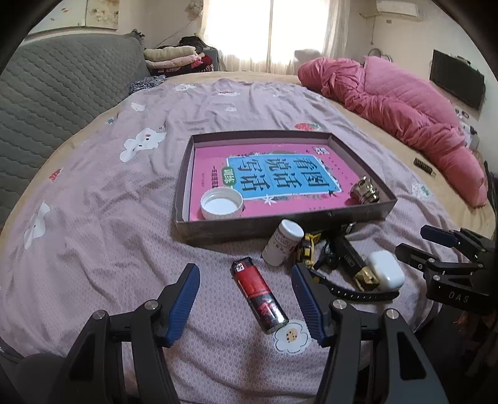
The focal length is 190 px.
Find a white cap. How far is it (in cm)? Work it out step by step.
Position in the image: (222, 202)
Edge pixels: (200, 204), (242, 202)
Apparent span = √((242 − 200)² + (204 − 202)²) = 42 px
True span ≈ 5.0 cm
Distance from the camera = focal length × true span ÷ apparent span = 190 × 5.0 ÷ 42 = 22.6 cm
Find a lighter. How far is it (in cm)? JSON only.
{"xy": [270, 316], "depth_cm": 15.1}
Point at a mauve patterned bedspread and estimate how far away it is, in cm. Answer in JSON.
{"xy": [94, 240], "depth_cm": 19.1}
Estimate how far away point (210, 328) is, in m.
0.144
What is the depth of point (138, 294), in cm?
16.1
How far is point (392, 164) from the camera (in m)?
0.362
